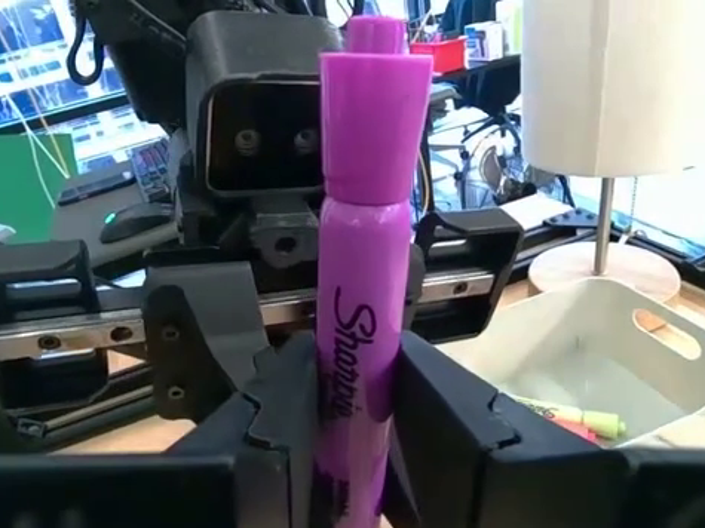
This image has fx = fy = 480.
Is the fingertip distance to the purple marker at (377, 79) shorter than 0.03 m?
Nope
